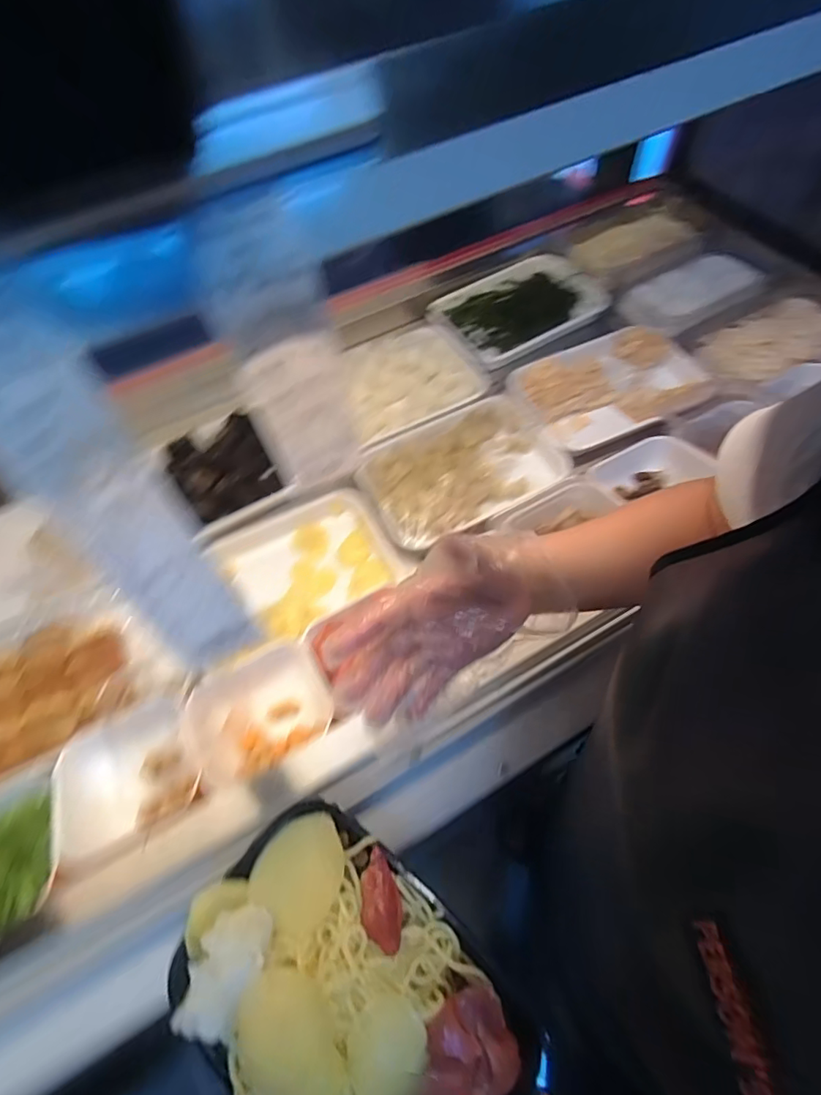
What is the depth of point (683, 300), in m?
0.997
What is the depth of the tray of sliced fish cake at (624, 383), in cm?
90.0
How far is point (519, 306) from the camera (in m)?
1.008
